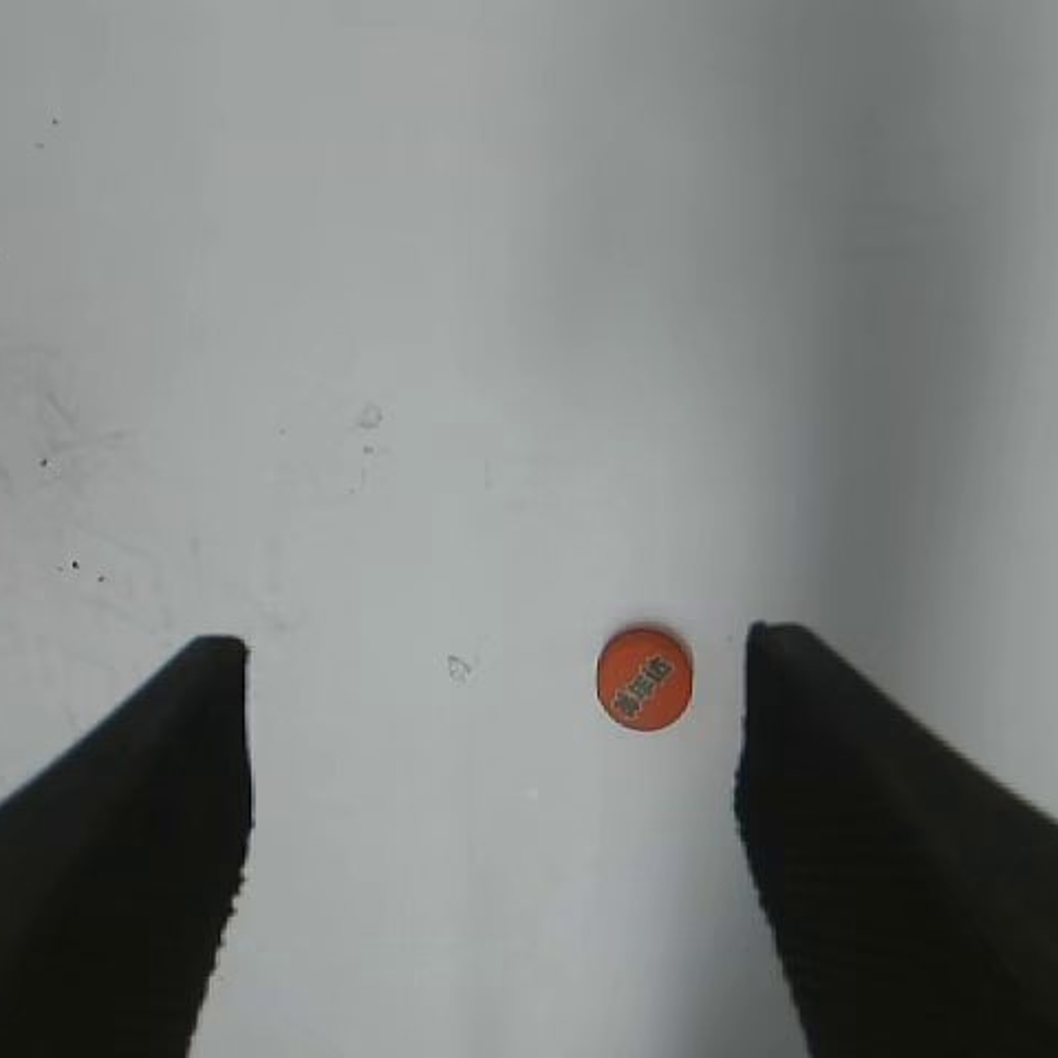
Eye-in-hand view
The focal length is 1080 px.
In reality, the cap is 3 centimetres wide.
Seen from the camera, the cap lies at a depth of 33 centimetres.
